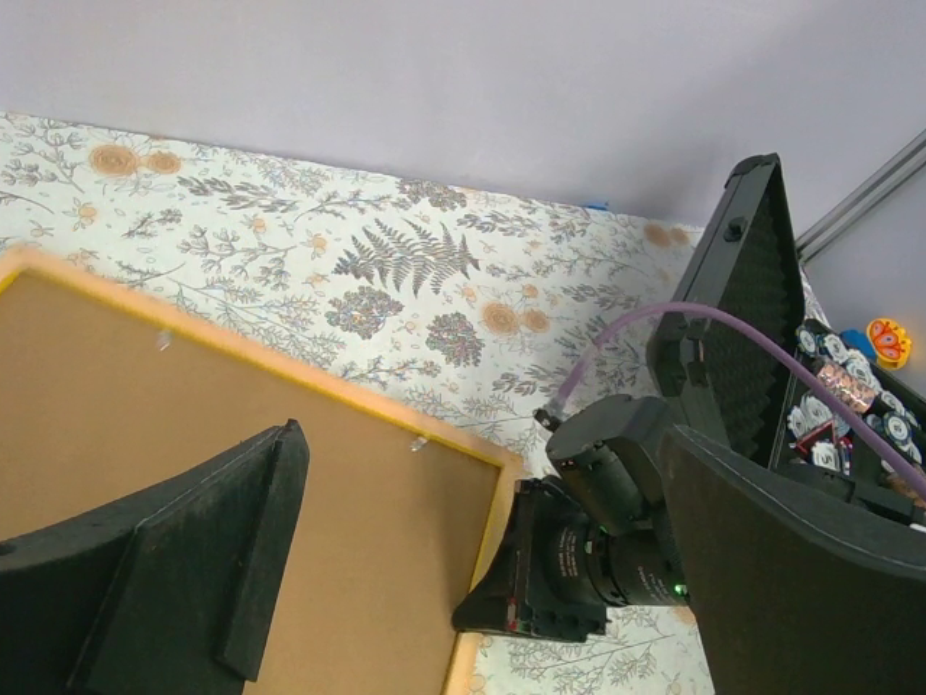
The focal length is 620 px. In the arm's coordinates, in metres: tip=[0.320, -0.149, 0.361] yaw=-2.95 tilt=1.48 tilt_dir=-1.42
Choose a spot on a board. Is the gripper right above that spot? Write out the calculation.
Board: at (67, 391)
Where the gripper would land: (294, 651)
Gap right in the image: about -0.189 m
Gap up in the image: about 0.160 m
Image right, in the arm's axes = (cos(yaw), sin(yaw)) = (cos(-2.95), sin(-2.95)) = (-0.982, -0.190)
Image up, in the arm's axes = (-sin(yaw), cos(yaw)) = (0.190, -0.982)
Move = gap right * image right + gap up * image up = -0.189 * (-0.982, -0.190) + 0.160 * (0.190, -0.982) = (0.216, -0.121) m
New position = tip + move = (0.320, -0.149) + (0.216, -0.121) = (0.536, -0.270) m
Distance to move = sqrt(0.216^2 + (-0.121)^2) = 0.248 m
Lined up (within 0.02 m)? 0.248 >= 0.02, so no
